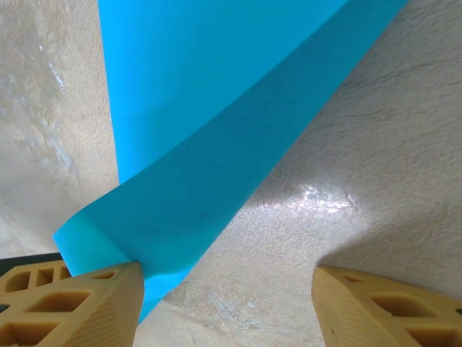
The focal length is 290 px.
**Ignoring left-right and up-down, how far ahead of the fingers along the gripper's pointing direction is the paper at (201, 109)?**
0.4in.

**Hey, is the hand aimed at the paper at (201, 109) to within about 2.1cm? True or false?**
False.

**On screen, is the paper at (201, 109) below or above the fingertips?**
Above.

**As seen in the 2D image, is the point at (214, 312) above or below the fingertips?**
Below.

